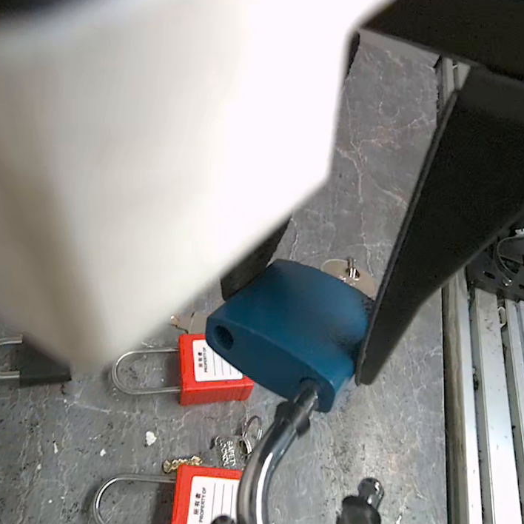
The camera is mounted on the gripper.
(1) I need the blue padlock at pixel (x=291, y=327) at the black padlock at pixel (x=35, y=367). Do I move it left or right in the picture?
Solution: Left.
(2) camera-relative depth of the black padlock at pixel (x=35, y=367) versus the blue padlock at pixel (x=291, y=327): closer or farther?
Solution: Farther.
(3) Is the blue padlock at pixel (x=291, y=327) narrow enough to go between the gripper's fingers at their full opening of 1.6 cm?
Solution: No.
